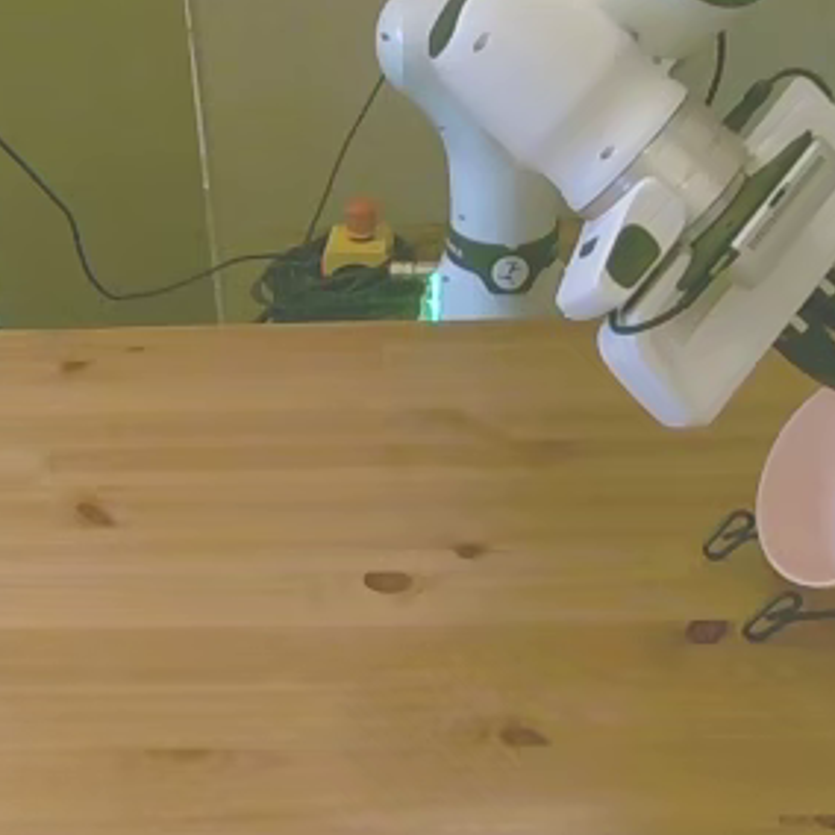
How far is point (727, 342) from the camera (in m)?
0.620
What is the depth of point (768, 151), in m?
0.630
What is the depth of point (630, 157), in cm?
59.7
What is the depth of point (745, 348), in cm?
62.1
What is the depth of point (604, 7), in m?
0.628
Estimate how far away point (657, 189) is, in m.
0.598
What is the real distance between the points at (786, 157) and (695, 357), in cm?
12.3
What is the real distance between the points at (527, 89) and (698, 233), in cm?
11.9
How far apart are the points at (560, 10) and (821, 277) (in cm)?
20.5
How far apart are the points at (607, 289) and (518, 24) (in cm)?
14.2
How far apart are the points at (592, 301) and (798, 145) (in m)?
0.149
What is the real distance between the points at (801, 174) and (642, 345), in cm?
13.6
